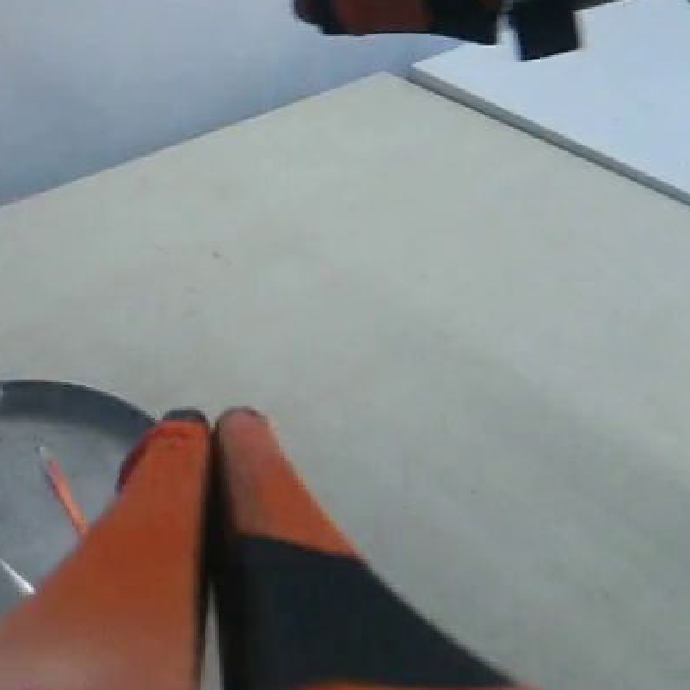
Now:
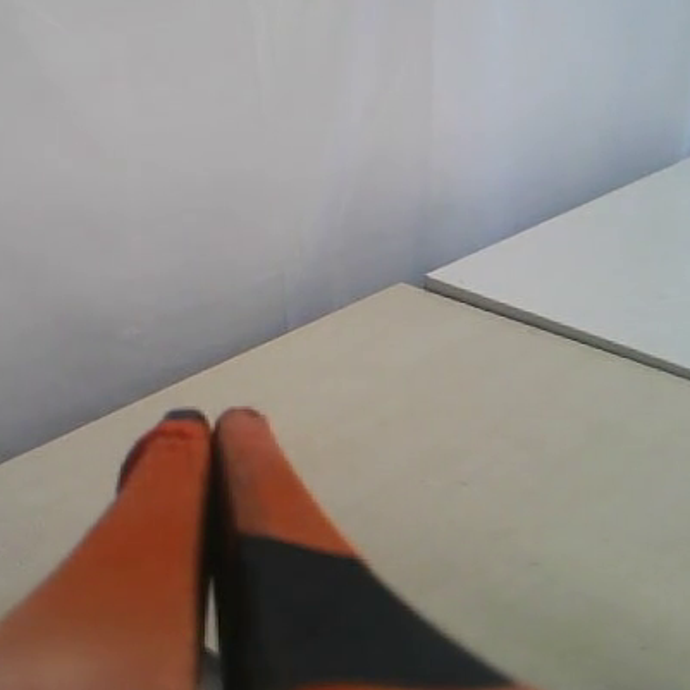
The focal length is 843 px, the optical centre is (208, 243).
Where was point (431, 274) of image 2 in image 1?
[416, 65]
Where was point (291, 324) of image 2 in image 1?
[266, 106]
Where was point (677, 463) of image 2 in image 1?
[640, 275]
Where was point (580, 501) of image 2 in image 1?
[539, 304]
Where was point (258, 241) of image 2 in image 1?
[241, 12]
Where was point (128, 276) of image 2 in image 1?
[95, 37]
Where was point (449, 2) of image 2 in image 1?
out of view
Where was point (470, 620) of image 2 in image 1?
[416, 408]
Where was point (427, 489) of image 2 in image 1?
[389, 282]
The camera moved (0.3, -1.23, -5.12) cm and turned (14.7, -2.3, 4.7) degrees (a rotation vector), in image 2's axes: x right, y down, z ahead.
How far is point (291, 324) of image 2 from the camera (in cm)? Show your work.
Same point in image 1: (266, 106)
Lens distortion: small
With the camera's turn undone = (266, 106) rotated by (-14.7, 2.3, -4.7) degrees = (297, 318)
Parallax in x = 297 - 291 = 6 px, too small to triangulate
Depth ≈ 113.3 cm
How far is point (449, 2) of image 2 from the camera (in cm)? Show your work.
Same point in image 1: out of view, so can't triangulate
Depth ≈ 112.9 cm
